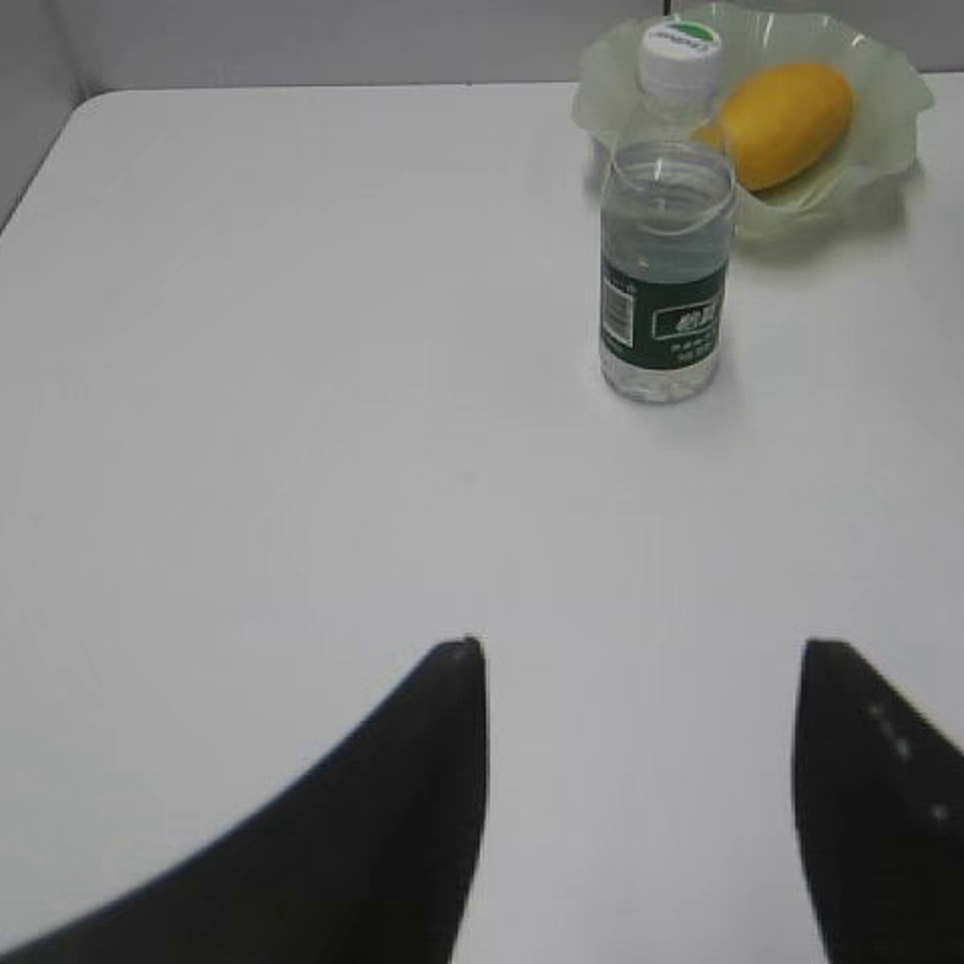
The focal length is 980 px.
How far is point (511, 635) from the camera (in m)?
0.40
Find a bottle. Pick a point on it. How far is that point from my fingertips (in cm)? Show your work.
Where the fingertips would meet: at (639, 737), depth ≈ 12.0 cm
Bottle: at (671, 189), depth ≈ 40.4 cm
Ahead = object depth - fingertip depth = 40.4 - 12.0 = 28.4 cm
Right of the fingertips ≈ 2.0 cm
Down from the fingertips ≈ -14.0 cm
Straight-line distance = √(ahead² + right² + down²) = √(28.4² + 2.0² + (-14.0)²) = 31.7 cm
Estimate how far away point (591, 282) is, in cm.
54.5
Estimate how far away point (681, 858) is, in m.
0.34
